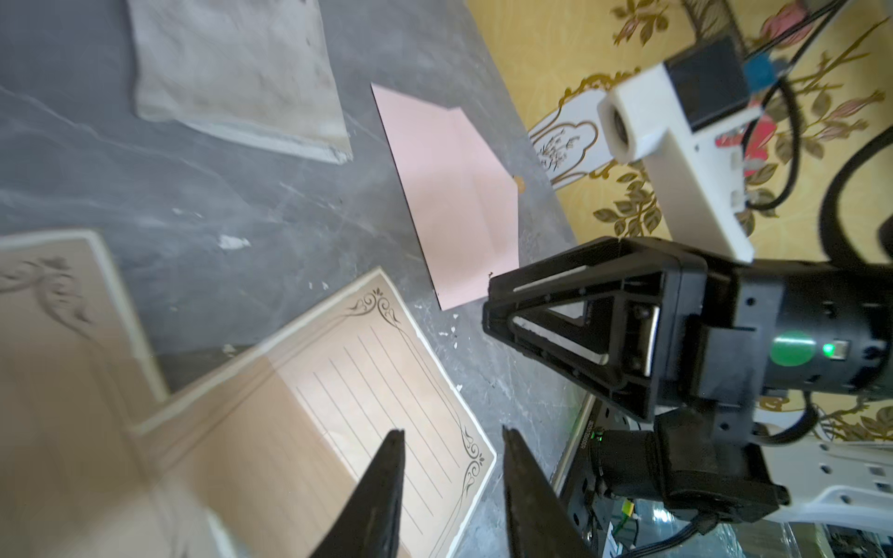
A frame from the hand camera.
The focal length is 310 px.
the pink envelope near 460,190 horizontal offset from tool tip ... right 0.5 in
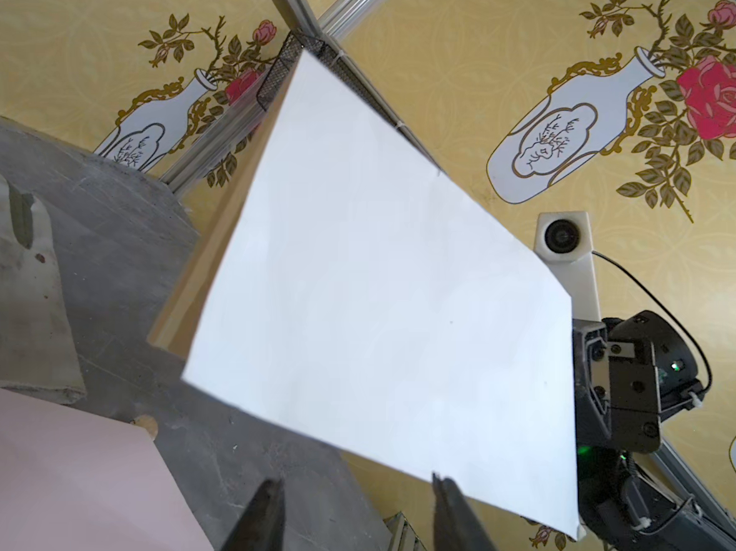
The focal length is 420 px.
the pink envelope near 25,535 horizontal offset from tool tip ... left 8.1 in
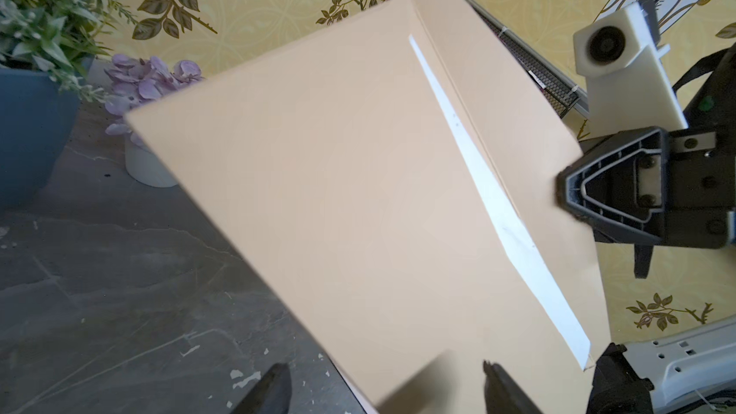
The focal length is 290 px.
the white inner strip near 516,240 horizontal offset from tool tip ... right 2.6 in
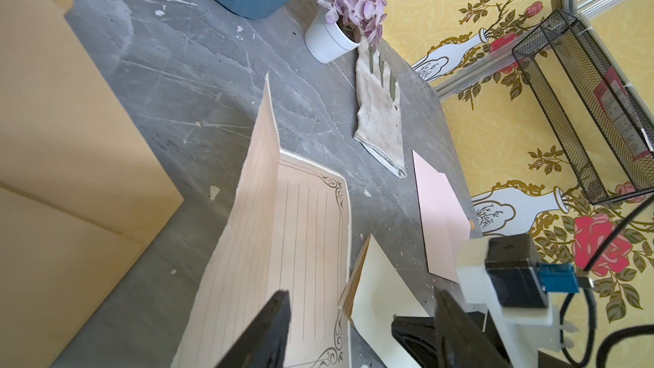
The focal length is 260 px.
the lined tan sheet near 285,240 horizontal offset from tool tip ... left 2.5 in
